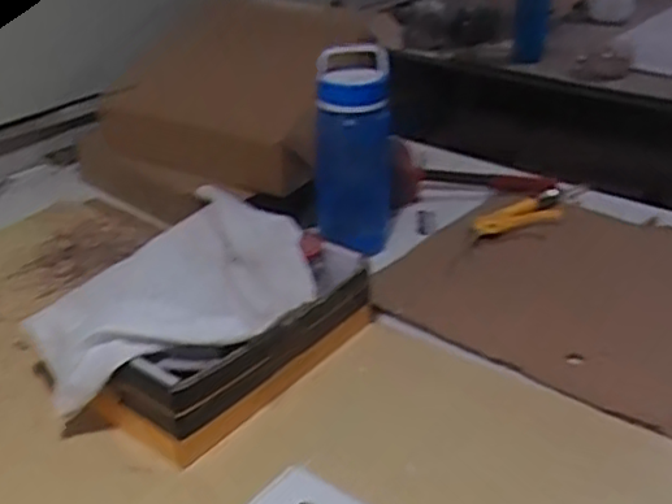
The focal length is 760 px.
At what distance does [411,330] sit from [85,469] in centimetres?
41.0

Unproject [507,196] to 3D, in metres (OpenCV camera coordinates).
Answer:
(0.296, -0.095, 1.316)

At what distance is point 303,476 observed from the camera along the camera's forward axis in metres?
0.559

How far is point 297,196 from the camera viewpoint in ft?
3.631

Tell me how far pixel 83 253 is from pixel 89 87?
30.2cm

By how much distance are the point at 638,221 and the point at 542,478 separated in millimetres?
578

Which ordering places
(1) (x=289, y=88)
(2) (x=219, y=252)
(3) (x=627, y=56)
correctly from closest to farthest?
1. (2) (x=219, y=252)
2. (1) (x=289, y=88)
3. (3) (x=627, y=56)

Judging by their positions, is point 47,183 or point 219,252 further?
point 47,183

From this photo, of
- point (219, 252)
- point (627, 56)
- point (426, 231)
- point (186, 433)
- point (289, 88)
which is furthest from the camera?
point (627, 56)

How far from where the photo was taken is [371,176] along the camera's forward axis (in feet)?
3.487

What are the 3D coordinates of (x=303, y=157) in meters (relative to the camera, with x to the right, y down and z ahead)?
(-0.046, -0.133, 1.073)

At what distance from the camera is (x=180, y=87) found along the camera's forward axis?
3.551 ft

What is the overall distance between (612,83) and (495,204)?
66.3 cm

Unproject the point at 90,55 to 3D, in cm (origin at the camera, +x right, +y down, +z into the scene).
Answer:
(-39.0, -31.3, 119.6)

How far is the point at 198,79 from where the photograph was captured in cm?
107.3

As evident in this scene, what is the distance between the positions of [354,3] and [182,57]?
744 millimetres

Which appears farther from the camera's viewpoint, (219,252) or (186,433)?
(219,252)

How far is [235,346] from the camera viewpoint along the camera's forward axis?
729 millimetres

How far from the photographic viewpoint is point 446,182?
1.324m

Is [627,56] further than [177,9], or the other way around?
[627,56]

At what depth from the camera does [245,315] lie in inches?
31.62

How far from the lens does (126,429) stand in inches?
30.31

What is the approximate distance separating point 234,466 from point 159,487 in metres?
0.072
